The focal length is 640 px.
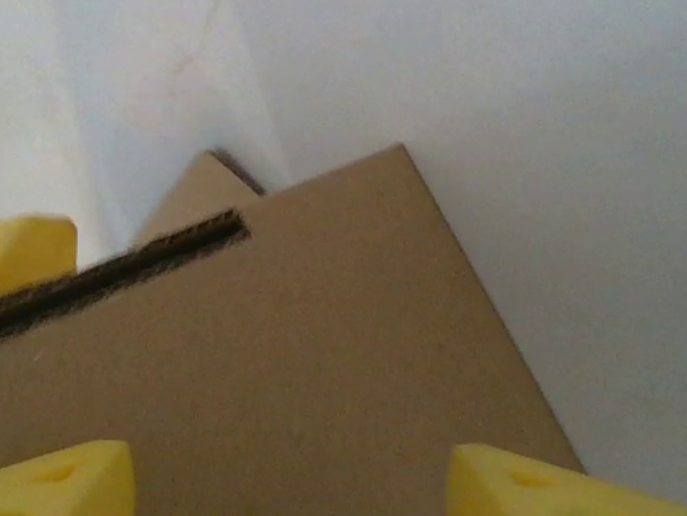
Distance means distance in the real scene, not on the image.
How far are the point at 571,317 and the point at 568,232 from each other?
2.0 centimetres

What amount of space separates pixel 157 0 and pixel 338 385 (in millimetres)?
158

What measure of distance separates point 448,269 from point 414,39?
5.3cm

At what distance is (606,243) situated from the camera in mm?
129

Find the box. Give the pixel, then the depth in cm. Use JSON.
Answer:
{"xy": [252, 392], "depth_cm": 12.0}

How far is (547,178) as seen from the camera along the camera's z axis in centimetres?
13.3

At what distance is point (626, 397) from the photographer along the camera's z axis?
13.8 cm

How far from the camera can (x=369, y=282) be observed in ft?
0.458

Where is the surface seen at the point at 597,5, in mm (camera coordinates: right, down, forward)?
(44, -44, 113)

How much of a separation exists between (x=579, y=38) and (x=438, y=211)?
0.051 m

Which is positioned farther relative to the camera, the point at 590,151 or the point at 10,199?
the point at 10,199

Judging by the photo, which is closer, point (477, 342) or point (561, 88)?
point (561, 88)

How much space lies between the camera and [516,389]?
0.149 metres

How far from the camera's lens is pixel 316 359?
128 millimetres

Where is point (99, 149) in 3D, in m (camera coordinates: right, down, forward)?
(-0.120, -0.053, 0.301)

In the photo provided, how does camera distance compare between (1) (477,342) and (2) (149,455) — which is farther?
(1) (477,342)

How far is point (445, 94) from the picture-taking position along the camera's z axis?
0.469ft

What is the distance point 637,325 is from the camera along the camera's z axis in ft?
0.428
